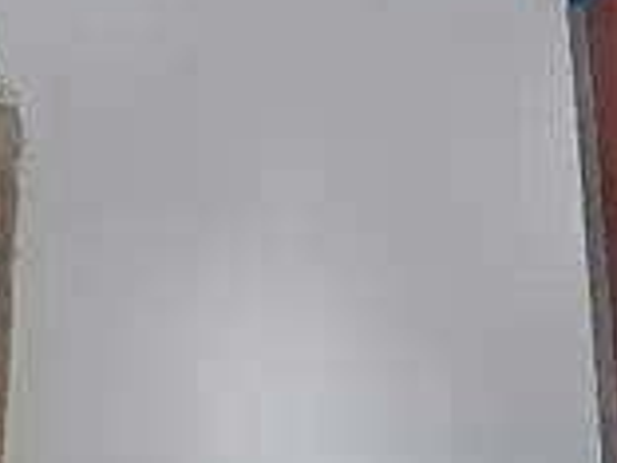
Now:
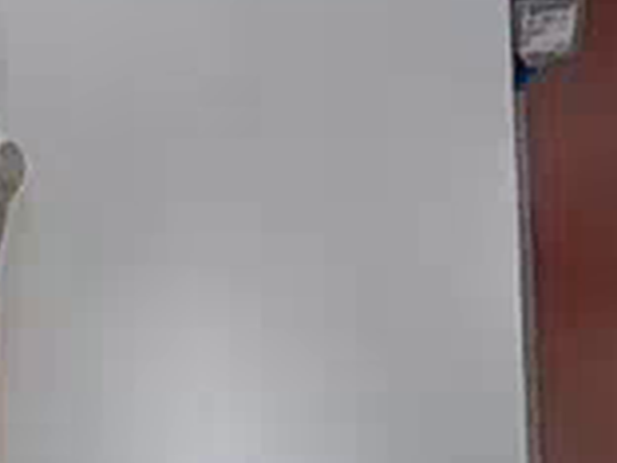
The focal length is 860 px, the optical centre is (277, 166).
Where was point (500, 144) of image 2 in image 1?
[552, 17]
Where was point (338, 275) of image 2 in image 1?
[354, 176]
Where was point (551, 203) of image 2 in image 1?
out of view
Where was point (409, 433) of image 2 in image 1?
[453, 363]
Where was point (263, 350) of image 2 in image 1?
[261, 269]
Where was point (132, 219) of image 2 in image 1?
[72, 108]
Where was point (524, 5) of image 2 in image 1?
out of view
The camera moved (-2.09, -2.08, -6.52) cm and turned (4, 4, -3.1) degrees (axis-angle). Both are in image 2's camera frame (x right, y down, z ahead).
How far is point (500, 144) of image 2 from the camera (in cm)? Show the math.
In image 1: (552, 17)
Lens distortion: small
Without the rotation = (552, 17) rotated by (-4, -4, 3.1) degrees = (491, 94)
Parallax in y = 94 - 144 = -50 px
Pixels from centre = 94 - 166 = -72 px
Depth = (focal length × move down - pixels from centre × move ahead) / parallax = (860 × (-2.08) - (-72) × (-6.52)) / (-50) = (-1788.8 - 469.44) / (-50) = -2258.24 / (-50) = 45.2 cm
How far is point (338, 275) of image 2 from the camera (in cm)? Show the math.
In image 1: (354, 176)
Lens distortion: small
Without the rotation = (354, 176) rotated by (-4, -4, 3.1) degrees = (292, 239)
Parallax in x = 292 - 338 = -46 px
Pixels from centre = 292 - 277 = 15 px
Depth = (focal length × move right - pixels from centre × move ahead) / parallax = (860 × (-2.09) - 15 × (-6.52)) / (-46) = (-1797.4 - (-97.8)) / (-46) = -1699.6 / (-46) = 36.9 cm
